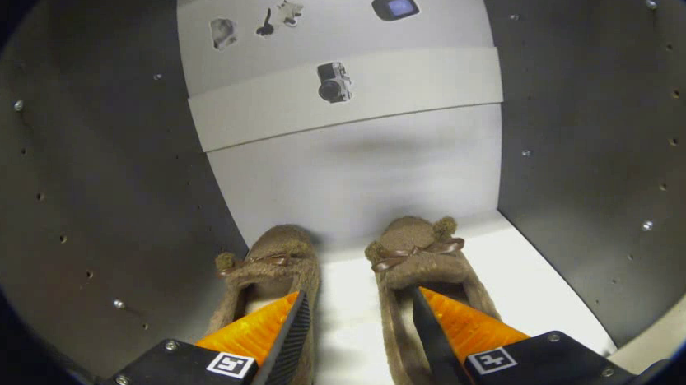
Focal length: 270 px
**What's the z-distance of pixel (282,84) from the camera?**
238 mm.

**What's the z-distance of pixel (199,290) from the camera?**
213 mm.

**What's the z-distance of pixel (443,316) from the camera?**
106 mm.

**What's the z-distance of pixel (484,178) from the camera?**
289 mm.

